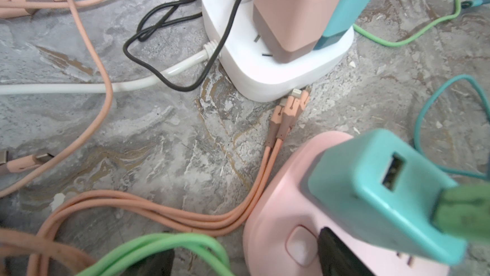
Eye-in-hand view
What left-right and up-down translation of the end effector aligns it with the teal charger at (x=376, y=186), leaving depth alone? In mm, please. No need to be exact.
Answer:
Just 42mm right and 46mm up.
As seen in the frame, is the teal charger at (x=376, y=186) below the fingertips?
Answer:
No.
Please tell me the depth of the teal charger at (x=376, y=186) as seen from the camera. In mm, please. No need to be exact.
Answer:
It's 60mm away.
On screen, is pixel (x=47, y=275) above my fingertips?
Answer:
No.
